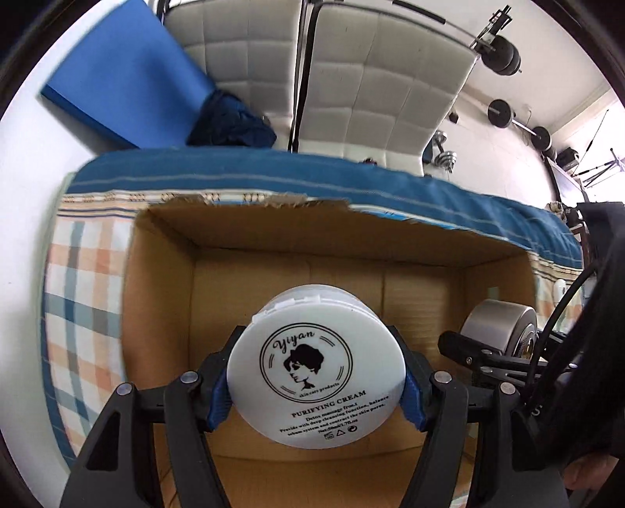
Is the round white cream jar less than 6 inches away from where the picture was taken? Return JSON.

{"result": true}

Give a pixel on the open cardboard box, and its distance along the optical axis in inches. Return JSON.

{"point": [250, 231], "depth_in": 7.1}

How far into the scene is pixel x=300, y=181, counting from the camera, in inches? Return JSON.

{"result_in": 10.2}

